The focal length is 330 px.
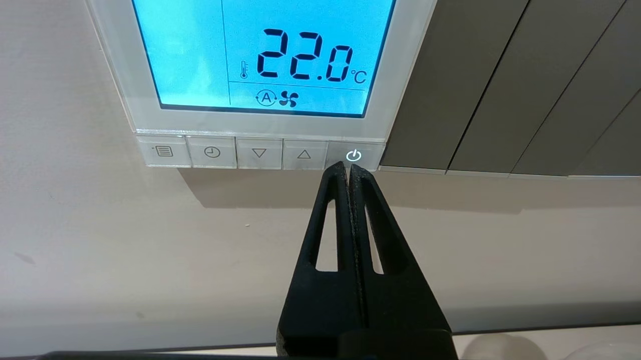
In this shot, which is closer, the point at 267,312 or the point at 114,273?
the point at 114,273

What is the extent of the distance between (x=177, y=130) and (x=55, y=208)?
3.90 inches

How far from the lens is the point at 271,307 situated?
25.1cm

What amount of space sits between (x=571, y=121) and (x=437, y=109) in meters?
0.054

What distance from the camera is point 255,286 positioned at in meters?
0.226

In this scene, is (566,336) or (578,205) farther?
(566,336)

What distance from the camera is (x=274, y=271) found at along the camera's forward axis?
215 mm

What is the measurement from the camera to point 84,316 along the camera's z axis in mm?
236

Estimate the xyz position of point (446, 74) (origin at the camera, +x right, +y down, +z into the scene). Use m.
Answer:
(0.041, -0.035, 0.104)

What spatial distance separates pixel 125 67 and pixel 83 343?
10.92 inches

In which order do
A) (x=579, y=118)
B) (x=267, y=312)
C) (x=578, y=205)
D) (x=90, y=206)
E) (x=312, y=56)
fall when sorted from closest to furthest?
(x=312, y=56), (x=579, y=118), (x=90, y=206), (x=578, y=205), (x=267, y=312)

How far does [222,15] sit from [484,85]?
0.084 meters

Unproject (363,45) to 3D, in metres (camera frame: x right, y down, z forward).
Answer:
(0.012, -0.039, 0.092)

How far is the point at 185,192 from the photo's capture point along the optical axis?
0.155 metres

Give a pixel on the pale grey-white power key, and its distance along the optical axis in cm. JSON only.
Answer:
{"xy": [353, 155], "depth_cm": 12.0}

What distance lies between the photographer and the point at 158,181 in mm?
148

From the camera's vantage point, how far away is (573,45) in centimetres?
10.0

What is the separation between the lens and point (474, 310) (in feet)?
0.939
